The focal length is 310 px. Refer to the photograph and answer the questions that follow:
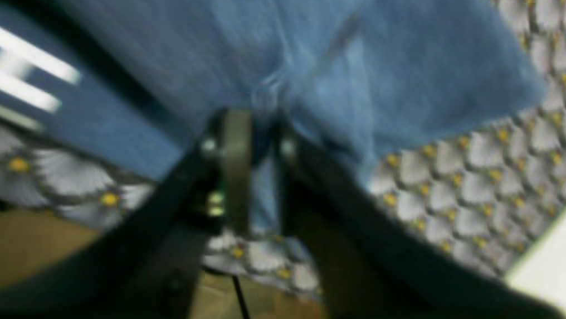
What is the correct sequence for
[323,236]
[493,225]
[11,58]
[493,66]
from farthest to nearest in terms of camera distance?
[493,225] → [493,66] → [11,58] → [323,236]

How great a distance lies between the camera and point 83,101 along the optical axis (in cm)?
11.5

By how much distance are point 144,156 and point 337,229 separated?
95mm

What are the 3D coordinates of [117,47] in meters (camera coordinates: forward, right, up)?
(0.108, -0.062, 0.042)

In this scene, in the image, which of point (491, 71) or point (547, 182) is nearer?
point (491, 71)

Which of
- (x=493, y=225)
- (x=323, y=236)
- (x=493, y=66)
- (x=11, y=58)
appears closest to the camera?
(x=323, y=236)

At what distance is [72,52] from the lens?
0.359 ft

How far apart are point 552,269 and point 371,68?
31.7cm

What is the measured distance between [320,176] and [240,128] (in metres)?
0.030

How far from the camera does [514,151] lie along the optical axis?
226 millimetres

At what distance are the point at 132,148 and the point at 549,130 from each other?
27.4 centimetres

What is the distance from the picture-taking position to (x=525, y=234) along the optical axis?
272 mm

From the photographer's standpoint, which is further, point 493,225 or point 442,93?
point 493,225

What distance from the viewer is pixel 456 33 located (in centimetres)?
12.7

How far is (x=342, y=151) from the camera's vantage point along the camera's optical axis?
0.137 metres

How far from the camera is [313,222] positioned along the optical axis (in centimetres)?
7.9

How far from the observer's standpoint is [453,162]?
8.43 inches

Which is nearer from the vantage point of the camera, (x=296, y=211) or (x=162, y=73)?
(x=296, y=211)

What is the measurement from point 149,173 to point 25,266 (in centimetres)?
96.6

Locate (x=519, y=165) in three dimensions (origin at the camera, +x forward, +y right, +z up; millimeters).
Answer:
(233, 170, -4)

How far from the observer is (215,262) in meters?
0.177

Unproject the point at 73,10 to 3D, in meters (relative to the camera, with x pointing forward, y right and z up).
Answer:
(0.100, -0.074, 0.052)

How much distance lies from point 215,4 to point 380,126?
0.088 meters
